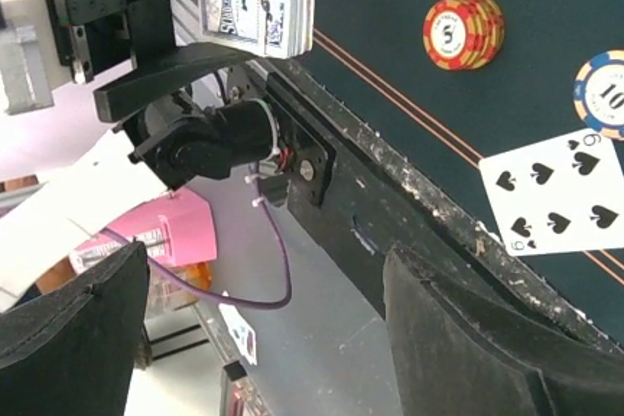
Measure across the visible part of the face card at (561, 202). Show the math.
Physical span ≈ 6.2 cm
Endpoints: (543, 142), (576, 250)
Span in the image = √((576 − 543)² + (250 − 142)²) = 113 px
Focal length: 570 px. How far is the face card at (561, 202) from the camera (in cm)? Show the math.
Distance from the camera = focal length × physical span / span in the image = 570 × 6.2 / 113 = 31.3 cm
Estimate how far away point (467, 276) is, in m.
0.405
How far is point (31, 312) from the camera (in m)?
0.096
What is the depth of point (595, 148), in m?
0.288
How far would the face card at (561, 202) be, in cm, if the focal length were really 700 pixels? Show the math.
Distance from the camera = focal length × physical span / span in the image = 700 × 6.2 / 113 = 38.4 cm
